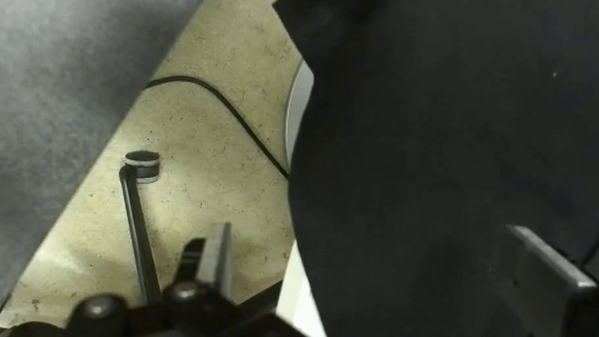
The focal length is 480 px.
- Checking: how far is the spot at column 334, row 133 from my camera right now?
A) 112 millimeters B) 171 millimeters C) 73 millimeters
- B
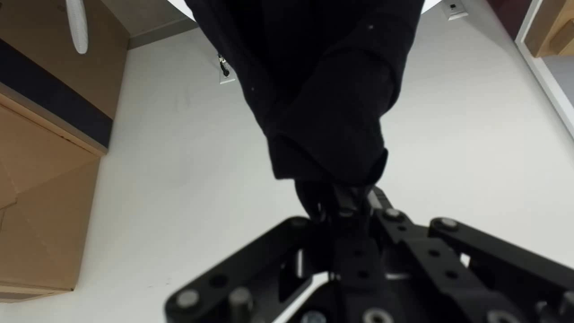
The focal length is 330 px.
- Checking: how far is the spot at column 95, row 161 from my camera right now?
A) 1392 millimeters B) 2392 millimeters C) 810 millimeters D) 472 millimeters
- A
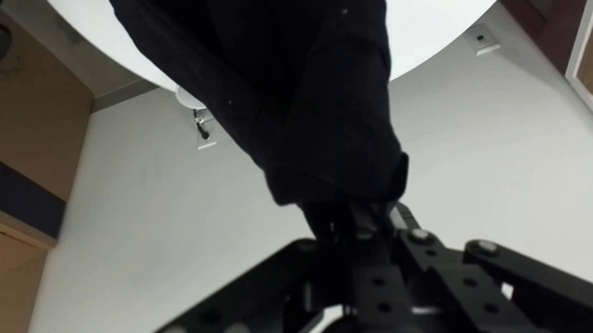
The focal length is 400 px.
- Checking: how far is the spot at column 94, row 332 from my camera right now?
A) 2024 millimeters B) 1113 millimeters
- B
